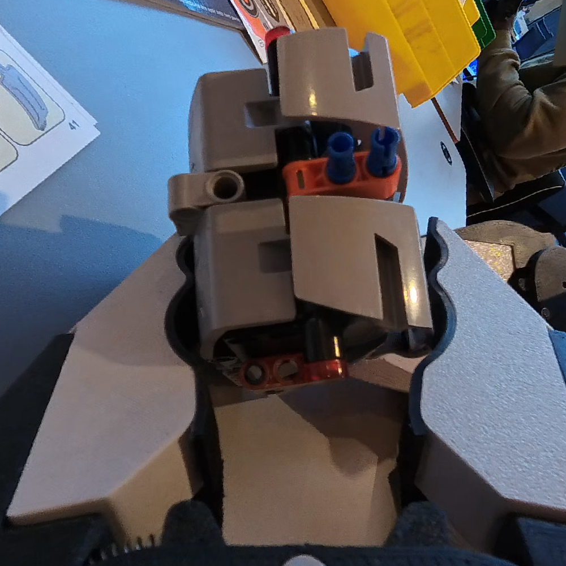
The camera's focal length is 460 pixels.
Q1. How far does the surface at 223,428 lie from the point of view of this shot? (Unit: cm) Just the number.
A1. 17.3

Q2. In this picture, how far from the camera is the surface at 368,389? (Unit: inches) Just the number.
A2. 10.2

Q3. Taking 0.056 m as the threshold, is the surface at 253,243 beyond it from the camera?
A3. yes

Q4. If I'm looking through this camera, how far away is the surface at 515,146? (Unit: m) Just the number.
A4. 0.955

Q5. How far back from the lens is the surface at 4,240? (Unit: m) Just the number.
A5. 0.134

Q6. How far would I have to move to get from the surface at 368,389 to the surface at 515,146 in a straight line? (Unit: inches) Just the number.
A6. 35.9

